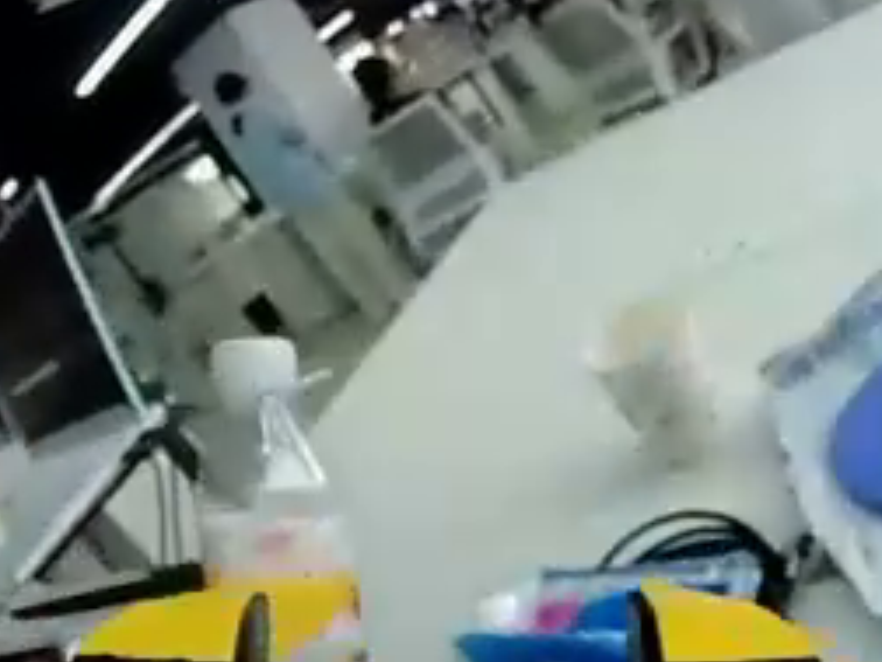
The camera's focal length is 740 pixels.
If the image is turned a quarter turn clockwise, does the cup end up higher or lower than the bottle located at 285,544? Lower.
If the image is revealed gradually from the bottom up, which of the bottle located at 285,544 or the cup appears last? The cup.
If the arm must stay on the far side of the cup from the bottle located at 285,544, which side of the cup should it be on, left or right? Right.
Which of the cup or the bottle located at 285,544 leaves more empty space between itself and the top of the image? The bottle.
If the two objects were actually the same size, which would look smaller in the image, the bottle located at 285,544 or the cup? The cup.
